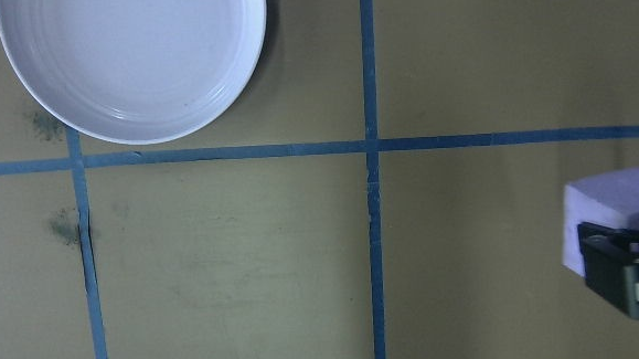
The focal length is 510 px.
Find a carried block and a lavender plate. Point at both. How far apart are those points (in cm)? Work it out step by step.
Carried block: at (627, 217), depth ≈ 30.4 cm
Lavender plate: at (131, 29), depth ≈ 39.7 cm
Offset in the image plane ≈ 36.3 cm
Depth offset = 39.7 − 30.4 = 9.3 cm
Distance = √(offset in the image plane² + depth offset²) = √(36.3² + 9.3²) = 37.5 cm
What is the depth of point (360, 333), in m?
0.44
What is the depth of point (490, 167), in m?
0.42
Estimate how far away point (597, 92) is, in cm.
41.2
